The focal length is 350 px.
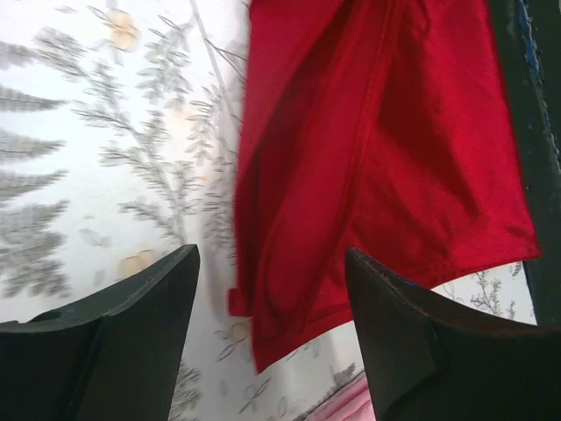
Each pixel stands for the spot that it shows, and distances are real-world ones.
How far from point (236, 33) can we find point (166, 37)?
0.121 feet

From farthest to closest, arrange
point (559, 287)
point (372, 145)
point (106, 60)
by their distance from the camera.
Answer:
point (559, 287)
point (372, 145)
point (106, 60)

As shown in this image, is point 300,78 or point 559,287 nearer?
point 300,78

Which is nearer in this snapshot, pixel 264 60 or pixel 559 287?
pixel 264 60

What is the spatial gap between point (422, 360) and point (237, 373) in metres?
0.122

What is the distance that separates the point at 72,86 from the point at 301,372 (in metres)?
0.179

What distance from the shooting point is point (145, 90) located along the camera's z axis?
161 millimetres

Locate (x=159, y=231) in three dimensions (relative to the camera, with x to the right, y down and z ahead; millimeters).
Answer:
(-53, 8, 160)

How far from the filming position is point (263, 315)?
163mm

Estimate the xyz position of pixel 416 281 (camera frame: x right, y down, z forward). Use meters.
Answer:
(0.091, 0.043, 0.217)

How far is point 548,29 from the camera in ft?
0.982

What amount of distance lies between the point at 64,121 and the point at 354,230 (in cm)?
15.6

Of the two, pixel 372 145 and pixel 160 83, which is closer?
pixel 160 83

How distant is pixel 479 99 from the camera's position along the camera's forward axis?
23.2cm

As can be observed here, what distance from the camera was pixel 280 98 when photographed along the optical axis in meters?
0.172

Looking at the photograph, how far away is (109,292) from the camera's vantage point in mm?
91

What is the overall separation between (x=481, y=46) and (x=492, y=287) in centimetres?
17.1

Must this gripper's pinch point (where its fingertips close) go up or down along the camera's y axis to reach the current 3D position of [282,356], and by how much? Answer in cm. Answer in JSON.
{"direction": "down", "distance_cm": 5.1}

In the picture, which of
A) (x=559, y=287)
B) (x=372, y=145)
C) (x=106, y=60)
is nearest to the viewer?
(x=106, y=60)

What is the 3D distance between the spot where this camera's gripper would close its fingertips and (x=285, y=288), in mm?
30

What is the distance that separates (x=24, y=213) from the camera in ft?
0.457

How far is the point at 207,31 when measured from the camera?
17.5 centimetres

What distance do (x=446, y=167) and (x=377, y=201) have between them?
0.057m

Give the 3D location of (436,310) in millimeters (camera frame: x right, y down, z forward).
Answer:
(38, 23, 80)

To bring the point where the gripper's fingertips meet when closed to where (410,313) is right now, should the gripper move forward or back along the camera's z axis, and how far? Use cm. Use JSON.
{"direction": "back", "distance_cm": 7.1}

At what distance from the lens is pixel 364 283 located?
0.383 ft

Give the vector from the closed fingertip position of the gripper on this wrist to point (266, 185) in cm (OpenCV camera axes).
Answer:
(-0.2, -3.2, 2.2)
